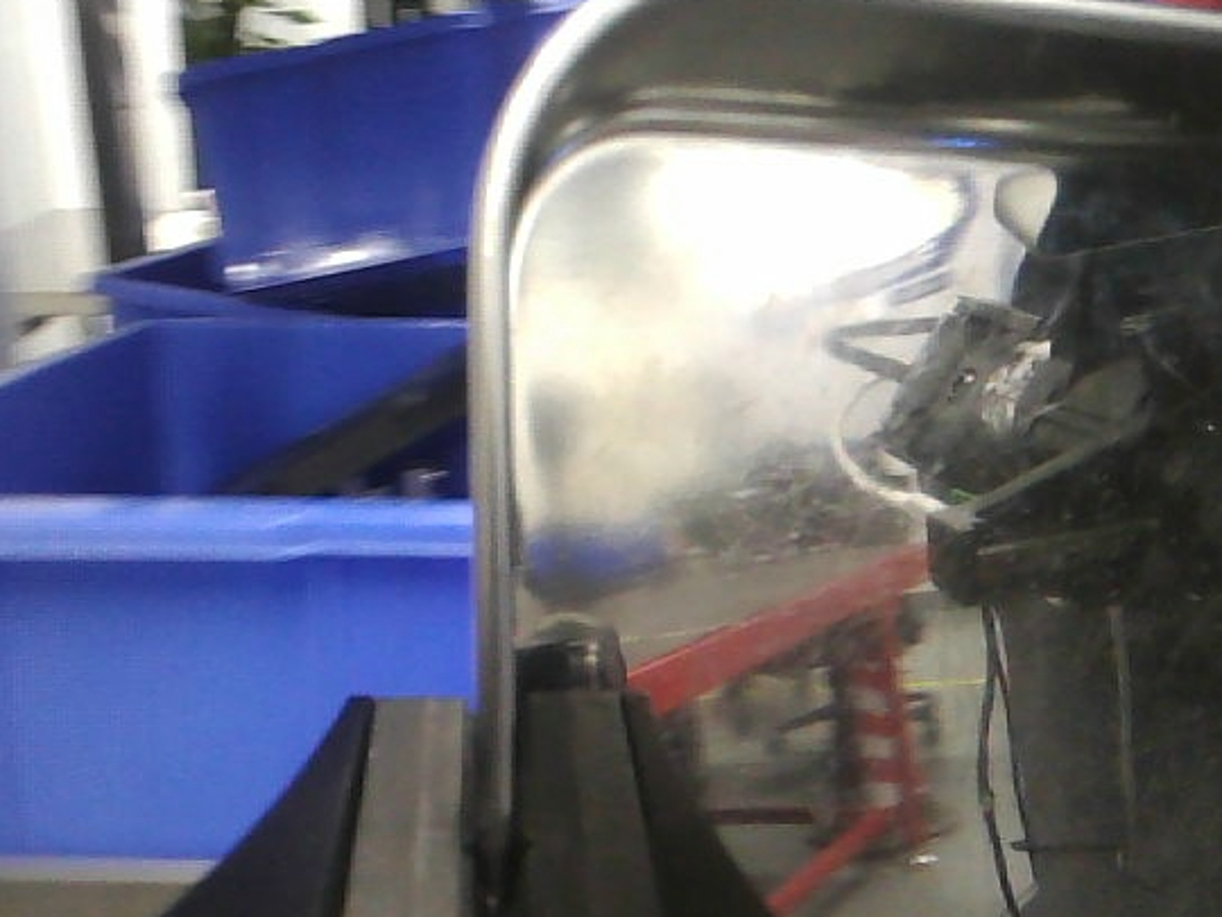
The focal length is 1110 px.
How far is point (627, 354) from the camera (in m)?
0.169
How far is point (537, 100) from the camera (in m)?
0.149
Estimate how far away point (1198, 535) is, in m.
0.210
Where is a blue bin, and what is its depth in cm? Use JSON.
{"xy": [340, 146], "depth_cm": 87.4}
